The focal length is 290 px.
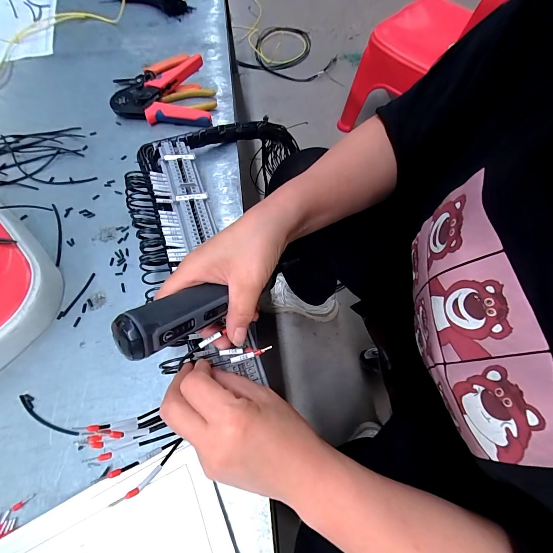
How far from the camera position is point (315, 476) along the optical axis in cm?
21.2

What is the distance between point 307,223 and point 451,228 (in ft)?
0.40

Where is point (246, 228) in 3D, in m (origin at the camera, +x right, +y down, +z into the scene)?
(-0.025, -0.040, 0.243)

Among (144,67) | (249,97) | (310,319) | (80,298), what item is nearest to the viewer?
(80,298)

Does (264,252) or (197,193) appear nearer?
(264,252)

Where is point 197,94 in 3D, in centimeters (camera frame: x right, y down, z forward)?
(-14.2, -32.5, 51.4)

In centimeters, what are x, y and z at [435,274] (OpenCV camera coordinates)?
(13.1, -0.2, 23.7)

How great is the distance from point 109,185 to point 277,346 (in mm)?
521

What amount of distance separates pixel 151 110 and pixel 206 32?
0.27m

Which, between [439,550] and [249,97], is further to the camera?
[249,97]

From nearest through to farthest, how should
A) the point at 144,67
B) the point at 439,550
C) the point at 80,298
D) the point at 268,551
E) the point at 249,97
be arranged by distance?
the point at 439,550, the point at 268,551, the point at 80,298, the point at 144,67, the point at 249,97

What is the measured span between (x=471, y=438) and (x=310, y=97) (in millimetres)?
1271

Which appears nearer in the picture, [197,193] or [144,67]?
[197,193]

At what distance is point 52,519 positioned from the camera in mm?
261

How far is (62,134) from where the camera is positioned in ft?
1.55

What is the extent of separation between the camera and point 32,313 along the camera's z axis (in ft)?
1.06

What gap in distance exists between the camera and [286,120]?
1.11 meters

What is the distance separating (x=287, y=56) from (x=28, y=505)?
5.181 feet

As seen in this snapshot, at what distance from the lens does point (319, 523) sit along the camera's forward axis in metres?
0.21

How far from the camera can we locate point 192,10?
0.64 meters

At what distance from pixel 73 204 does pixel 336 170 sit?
1.243 ft

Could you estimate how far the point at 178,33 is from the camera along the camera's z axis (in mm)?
594

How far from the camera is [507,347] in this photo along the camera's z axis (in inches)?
7.72
